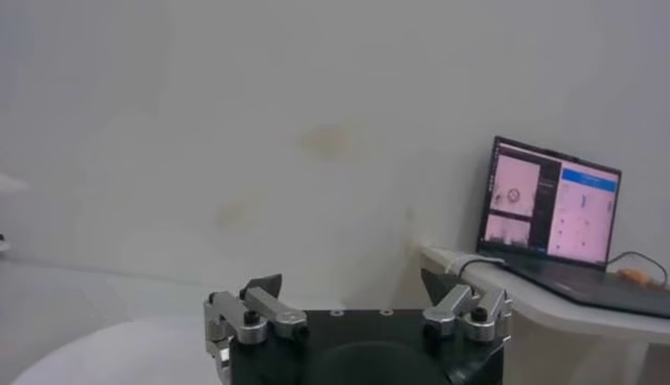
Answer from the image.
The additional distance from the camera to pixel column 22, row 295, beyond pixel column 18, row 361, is twelve centimetres.
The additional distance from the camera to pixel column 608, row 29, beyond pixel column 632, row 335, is thirty-nine centimetres.
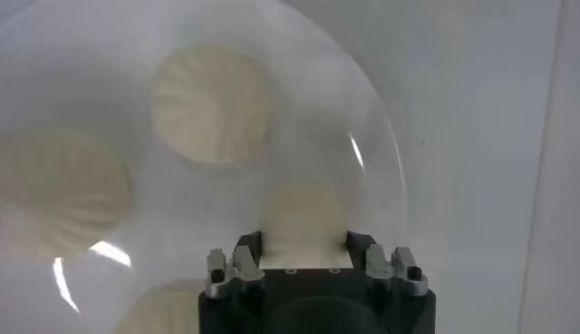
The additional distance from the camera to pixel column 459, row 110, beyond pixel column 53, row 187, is nine centimetres.
